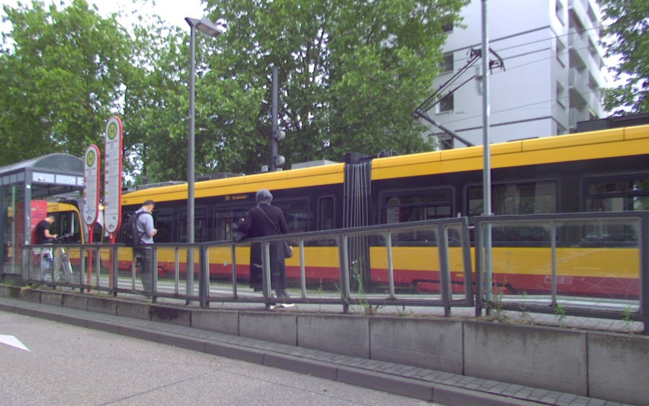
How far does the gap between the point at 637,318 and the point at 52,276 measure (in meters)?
9.90

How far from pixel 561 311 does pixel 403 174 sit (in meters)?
7.62

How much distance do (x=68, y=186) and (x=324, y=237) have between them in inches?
345

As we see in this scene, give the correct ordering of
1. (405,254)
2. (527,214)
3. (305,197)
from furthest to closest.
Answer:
1. (305,197)
2. (405,254)
3. (527,214)

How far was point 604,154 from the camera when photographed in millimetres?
9509

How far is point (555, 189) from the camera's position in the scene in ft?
39.7

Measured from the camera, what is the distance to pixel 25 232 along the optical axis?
10.9 m

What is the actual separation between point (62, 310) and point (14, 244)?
3.61m

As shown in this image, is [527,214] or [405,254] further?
[405,254]

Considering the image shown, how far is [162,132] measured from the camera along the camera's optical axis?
26.5 meters

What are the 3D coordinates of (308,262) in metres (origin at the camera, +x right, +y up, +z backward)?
(-0.21, -0.72, -6.10)

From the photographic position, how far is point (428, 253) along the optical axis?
36.7 ft

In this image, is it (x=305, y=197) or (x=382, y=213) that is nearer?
(x=382, y=213)

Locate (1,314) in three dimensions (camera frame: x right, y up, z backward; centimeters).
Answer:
(-669, -223, -952)

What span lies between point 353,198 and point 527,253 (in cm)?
424

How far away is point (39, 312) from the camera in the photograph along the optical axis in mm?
8859

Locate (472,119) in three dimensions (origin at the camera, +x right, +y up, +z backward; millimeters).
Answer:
(9909, 5440, -34856)

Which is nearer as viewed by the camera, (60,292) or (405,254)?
(60,292)

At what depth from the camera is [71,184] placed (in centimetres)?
1187

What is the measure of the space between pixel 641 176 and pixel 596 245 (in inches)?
53.2

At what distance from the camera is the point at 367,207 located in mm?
12317

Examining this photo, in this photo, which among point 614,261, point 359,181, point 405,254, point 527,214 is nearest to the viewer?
point 527,214

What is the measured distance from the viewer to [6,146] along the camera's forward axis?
3787 centimetres
